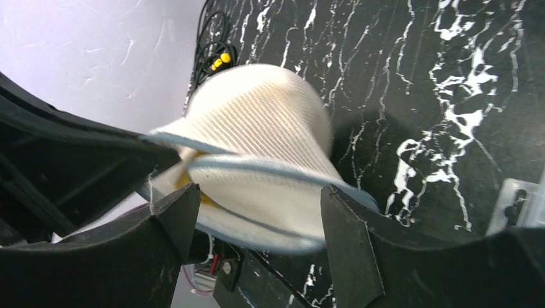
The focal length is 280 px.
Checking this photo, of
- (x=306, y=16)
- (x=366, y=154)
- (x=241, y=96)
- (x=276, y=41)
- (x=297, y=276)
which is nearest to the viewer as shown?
(x=241, y=96)

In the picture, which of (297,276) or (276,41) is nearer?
(297,276)

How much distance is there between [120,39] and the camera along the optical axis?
0.594 meters

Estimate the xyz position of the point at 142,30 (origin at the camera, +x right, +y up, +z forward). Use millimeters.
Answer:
(-289, 281, 614)

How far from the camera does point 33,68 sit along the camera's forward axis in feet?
1.728

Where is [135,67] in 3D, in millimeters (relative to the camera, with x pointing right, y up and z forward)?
(-310, 202, 626)

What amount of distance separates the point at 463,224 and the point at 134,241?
24.1cm

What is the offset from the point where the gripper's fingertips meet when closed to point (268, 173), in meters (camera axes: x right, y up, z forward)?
(0.005, 0.006, 0.046)

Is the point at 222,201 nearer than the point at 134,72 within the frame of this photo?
Yes

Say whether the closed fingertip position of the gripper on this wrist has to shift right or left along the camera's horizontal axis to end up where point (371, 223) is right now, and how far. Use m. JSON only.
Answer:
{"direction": "right", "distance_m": 0.038}

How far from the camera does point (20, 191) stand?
14.5cm

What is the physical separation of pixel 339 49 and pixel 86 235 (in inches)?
13.04

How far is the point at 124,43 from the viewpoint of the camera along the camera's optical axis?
0.600m

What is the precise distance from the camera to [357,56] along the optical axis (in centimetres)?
31.8

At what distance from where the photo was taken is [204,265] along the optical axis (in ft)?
1.718

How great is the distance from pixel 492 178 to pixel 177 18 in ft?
2.226

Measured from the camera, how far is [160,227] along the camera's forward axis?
9.5cm

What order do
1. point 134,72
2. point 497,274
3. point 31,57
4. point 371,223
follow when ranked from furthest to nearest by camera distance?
point 134,72, point 31,57, point 371,223, point 497,274

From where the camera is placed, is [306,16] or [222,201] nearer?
[222,201]

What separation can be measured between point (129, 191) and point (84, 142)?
4.4 cm

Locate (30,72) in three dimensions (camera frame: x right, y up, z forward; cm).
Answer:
(-46.2, 16.2, 52.5)

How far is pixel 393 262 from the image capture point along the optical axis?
0.061 m

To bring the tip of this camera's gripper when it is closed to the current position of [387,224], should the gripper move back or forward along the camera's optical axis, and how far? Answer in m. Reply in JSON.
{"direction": "back", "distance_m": 0.062}

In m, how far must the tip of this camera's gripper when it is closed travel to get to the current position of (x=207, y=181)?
0.076

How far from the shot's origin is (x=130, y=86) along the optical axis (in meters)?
0.630

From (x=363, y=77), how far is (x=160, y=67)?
520mm

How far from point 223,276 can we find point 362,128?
1.121 ft
